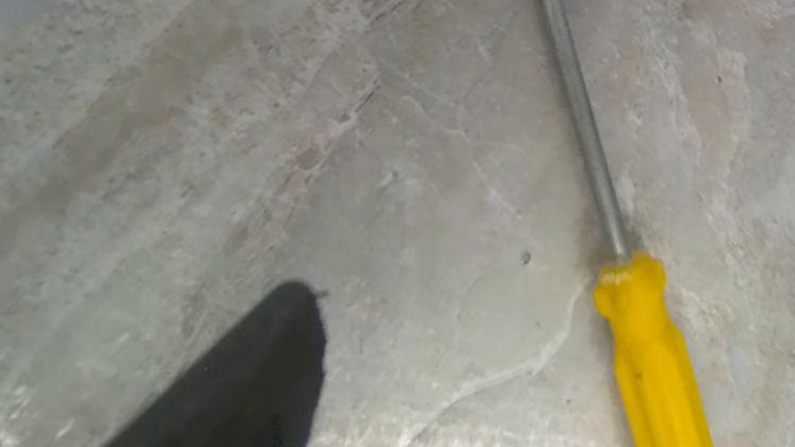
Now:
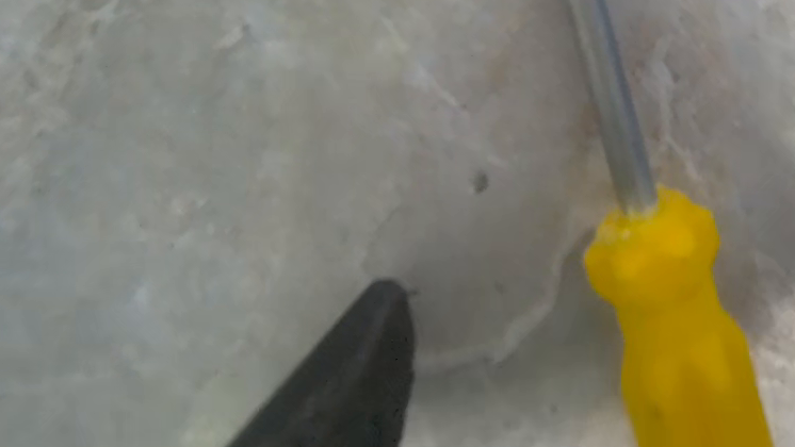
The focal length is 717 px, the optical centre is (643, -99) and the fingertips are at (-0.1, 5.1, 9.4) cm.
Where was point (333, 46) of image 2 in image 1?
[444, 180]
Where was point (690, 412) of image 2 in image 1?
[657, 378]
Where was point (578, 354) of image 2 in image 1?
[583, 364]
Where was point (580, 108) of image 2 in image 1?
[583, 208]
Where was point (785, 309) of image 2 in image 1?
[700, 321]
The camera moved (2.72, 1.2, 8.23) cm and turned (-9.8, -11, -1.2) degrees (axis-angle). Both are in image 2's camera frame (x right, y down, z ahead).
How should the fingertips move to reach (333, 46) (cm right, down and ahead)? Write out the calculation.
Same point in image 1: (444, 180)
Lens distortion: small
Without the rotation = (444, 180) rotated by (9.8, 11, 1.2) degrees = (589, 37)
Shift in x = 589 − 333 = 256 px
Pixels from centre = 589 − 643 = -54 px
Depth = (focal length × move right − pixels from centre × move ahead) / shift = (717 × 2.72 − (-54) × 8.23) / 256 = (1950.24 − (-444.42)) / 256 = 2394.66 / 256 = 9.4 cm
Right of the camera = (x − centre x) × depth / focal length = (333 − 643) × 9.4 / 717 = -4.1 cm
Down from the camera = (y − centre y) × depth / focal length = (46 − (-99)) × 9.4 / 717 = 1.9 cm
Offset = (right, down, depth) − fingertips = (-4.1, 1.9, 9.4) − (-0.1, 5.1, 9.4) = (-4.0, -3.2, 0.0) cm
Is that point where the fingertips would close? no
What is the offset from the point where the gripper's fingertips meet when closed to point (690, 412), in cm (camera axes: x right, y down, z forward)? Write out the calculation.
Same point in image 1: (657, 378)
Lens distortion: small, but non-square pixels can throw off triangulation
Depth ≈ 9.1 cm
Right of the camera ≈ 0.6 cm
Down from the camera ≈ 6.0 cm
Offset = (right, down, depth) − fingertips = (0.6, 6.0, 9.1) − (-0.1, 5.1, 9.4) = (0.7, 0.9, -0.3) cm
Is that point where the fingertips would close? yes
